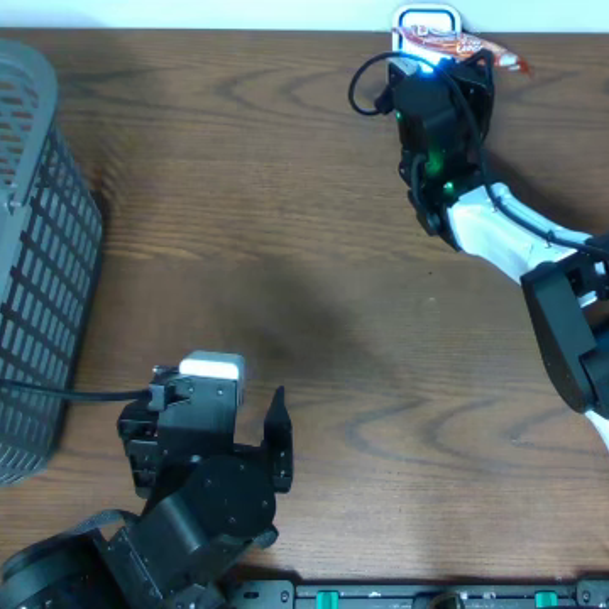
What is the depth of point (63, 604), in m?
0.434
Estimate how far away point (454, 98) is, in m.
0.856
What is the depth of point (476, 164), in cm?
82.2
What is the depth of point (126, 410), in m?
0.577
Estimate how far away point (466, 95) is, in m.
0.860
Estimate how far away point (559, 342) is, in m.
0.598
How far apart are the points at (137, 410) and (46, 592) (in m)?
0.165
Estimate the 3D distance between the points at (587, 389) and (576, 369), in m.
0.019
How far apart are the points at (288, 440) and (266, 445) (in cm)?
2.4
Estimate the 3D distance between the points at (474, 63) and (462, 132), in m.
0.121
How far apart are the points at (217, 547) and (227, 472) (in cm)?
4.4
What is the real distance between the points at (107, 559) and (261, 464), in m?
0.127
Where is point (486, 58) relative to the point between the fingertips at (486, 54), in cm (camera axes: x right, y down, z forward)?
-0.1, 0.8, -1.1
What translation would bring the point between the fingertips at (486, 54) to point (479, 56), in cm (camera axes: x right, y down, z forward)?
-0.9, 0.5, -1.0
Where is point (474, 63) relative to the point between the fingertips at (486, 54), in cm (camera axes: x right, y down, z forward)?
-1.6, 1.5, -1.4
